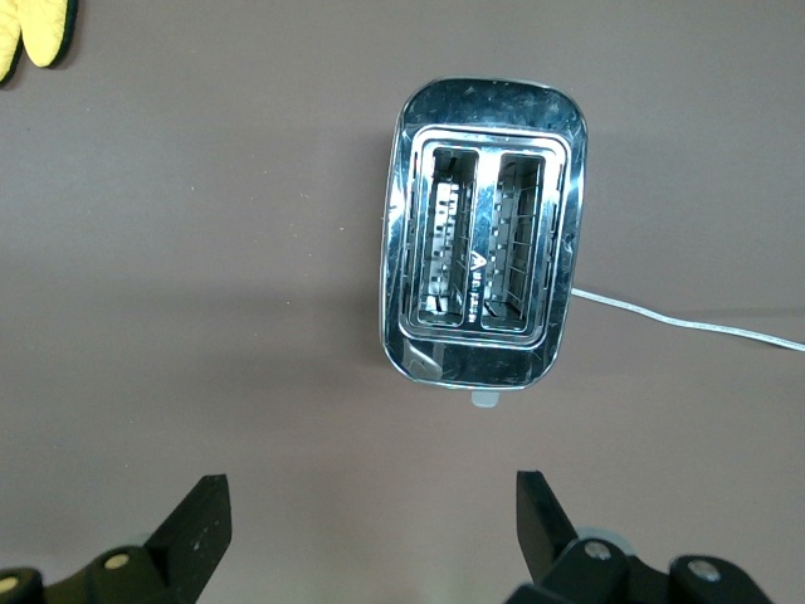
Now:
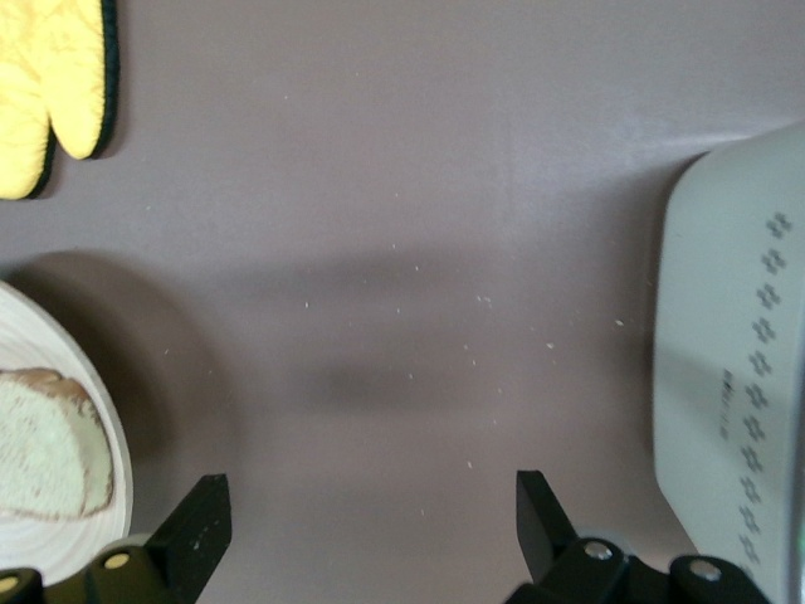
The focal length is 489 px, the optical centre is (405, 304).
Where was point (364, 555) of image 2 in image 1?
[215, 364]
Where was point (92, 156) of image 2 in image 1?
[49, 66]
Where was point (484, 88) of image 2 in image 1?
[316, 67]
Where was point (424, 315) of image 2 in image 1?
[268, 202]
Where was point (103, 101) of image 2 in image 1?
[63, 30]
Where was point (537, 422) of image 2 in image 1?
[332, 277]
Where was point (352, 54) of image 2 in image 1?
[238, 32]
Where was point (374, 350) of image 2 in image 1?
[234, 222]
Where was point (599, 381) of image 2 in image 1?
[370, 254]
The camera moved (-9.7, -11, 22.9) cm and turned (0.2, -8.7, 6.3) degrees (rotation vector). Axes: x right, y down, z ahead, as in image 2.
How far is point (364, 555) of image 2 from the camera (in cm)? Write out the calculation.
Same point in image 1: (215, 364)
Lens distortion: small
Corrected for the turn = (215, 364) rotated by (-0.2, 8.7, -6.3) degrees = (303, 379)
Parallax in y = 379 − 555 = -176 px
Pixels from centre = 379 − 304 = 75 px
Depth = (focal length × move down − pixels from centre × move ahead) ÷ parallax = (489 × (-11) − 75 × 22.9) ÷ (-176) = (-5379 − 1717.5) ÷ (-176) = -7096.5 ÷ (-176) = 40.3 cm
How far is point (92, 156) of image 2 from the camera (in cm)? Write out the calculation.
Same point in image 1: (49, 66)
Lens distortion: small
Corrected for the turn = (49, 66) rotated by (-0.2, 8.7, -6.3) degrees = (132, 123)
Parallax in x = 132 − 92 = 40 px
Pixels from centre = 132 − 405 = -273 px
Depth = (focal length × move right − pixels from centre × move ahead) ÷ parallax = (489 × (-9.7) − (-273) × 22.9) ÷ 40 = (-4743.3 − (-6251.7)) ÷ 40 = 1508.4 ÷ 40 = 37.7 cm
